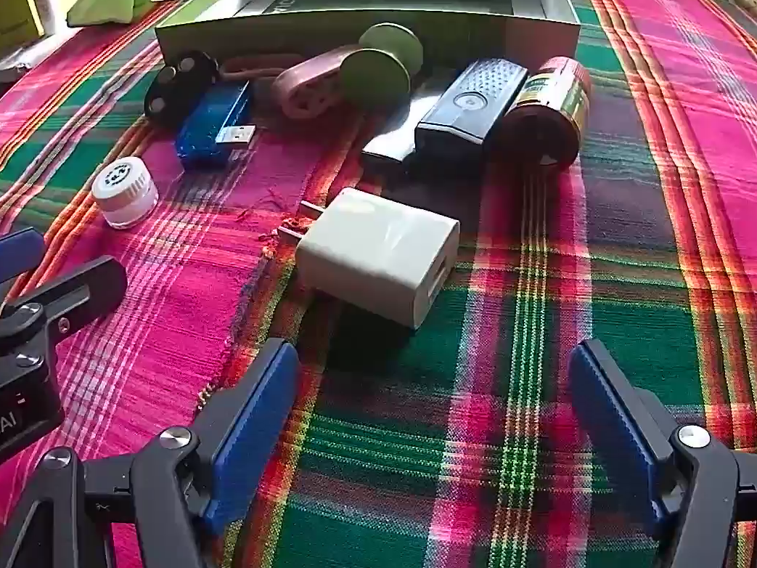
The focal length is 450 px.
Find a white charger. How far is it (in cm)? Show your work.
Position in the image: (378, 253)
Edge pixels: (346, 300), (386, 199)
Size in the image = √((386 − 346)² + (300 − 199)²) = 109 px
Actual size ≈ 3.2 cm
Distance from the camera = focal length × actual size / size in the image = 450 × 3.2 / 109 = 13.2 cm
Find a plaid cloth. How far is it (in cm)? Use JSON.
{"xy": [434, 526], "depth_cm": 9.0}
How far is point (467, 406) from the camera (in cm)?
11.2
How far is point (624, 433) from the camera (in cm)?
7.6
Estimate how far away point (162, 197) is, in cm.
16.5
